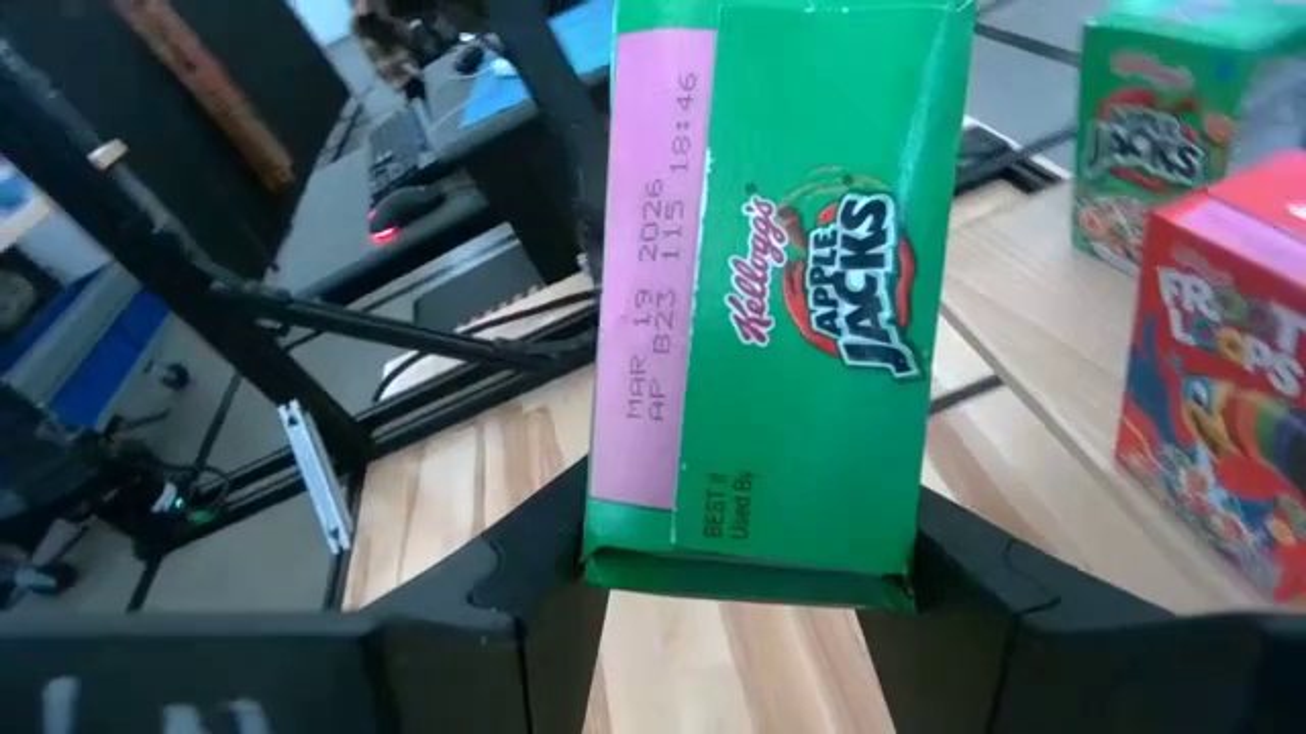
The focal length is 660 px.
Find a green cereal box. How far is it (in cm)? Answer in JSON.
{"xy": [786, 98], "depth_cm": 7.3}
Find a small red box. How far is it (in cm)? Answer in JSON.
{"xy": [1213, 416], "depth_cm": 20.1}
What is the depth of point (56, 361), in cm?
217.3
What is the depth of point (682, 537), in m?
0.07
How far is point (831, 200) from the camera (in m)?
0.07
